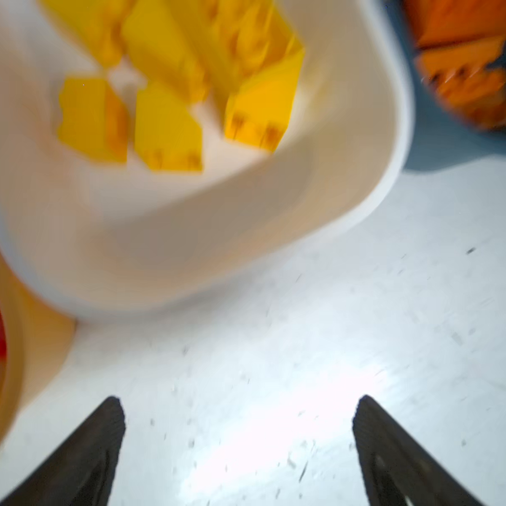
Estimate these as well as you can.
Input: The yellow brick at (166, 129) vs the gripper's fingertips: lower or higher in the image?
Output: higher
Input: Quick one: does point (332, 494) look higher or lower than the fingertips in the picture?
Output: lower
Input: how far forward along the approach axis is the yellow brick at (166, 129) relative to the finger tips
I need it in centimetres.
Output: about 8.3 centimetres
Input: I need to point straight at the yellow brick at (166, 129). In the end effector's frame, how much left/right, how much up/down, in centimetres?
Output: left: 3.3 centimetres, then up: 7.4 centimetres
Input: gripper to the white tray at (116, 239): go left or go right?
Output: left
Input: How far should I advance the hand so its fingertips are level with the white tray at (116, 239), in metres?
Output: about 0.084 metres
